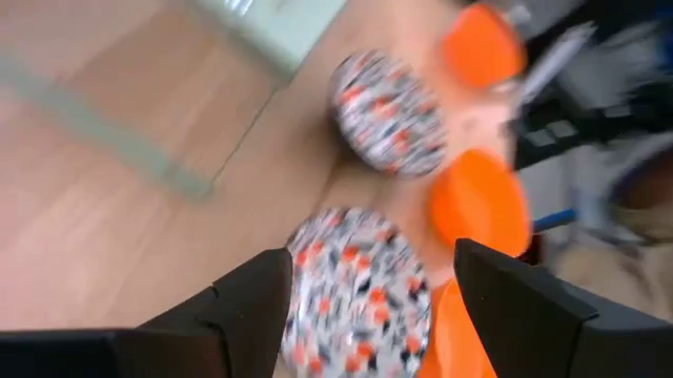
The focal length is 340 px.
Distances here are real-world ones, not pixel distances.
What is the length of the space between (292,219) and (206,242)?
7.0 centimetres

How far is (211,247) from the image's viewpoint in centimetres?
24.8

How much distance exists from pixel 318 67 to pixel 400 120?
10.5 centimetres

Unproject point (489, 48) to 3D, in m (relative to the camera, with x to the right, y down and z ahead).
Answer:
(0.229, -0.220, 0.516)

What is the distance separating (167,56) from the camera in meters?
0.27

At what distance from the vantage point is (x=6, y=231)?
0.631 feet

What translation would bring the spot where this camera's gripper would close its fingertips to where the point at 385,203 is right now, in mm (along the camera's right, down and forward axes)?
(37, -8, 239)

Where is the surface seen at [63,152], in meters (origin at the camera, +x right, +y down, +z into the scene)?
(-0.176, -0.026, 0.215)

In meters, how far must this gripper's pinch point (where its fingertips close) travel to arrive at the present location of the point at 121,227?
0.19

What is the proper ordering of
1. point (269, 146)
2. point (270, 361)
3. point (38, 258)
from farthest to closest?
1. point (269, 146)
2. point (38, 258)
3. point (270, 361)

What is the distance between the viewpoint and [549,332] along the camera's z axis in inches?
2.56

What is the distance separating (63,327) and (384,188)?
0.27 meters

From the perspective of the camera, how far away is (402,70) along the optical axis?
0.32 metres

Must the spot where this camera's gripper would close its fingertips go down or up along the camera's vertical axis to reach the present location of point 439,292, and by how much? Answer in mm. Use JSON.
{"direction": "down", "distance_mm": 66}

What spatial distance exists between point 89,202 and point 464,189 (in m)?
0.34

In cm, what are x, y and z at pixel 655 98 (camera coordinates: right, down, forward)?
(58.8, -17.6, 62.6)

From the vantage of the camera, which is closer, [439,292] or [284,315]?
[284,315]

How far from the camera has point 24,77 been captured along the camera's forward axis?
0.696ft

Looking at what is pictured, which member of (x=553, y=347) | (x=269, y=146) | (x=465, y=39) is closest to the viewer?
(x=553, y=347)

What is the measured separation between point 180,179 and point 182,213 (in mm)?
26

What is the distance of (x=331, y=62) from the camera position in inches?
14.37

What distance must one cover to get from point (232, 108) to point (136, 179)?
0.09m

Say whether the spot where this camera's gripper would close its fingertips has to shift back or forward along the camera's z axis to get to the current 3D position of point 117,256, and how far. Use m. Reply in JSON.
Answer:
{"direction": "forward", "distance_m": 0.108}

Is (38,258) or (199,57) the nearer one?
(38,258)

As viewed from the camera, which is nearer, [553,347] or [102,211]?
[553,347]

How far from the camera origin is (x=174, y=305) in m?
0.22

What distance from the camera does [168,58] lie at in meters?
0.27
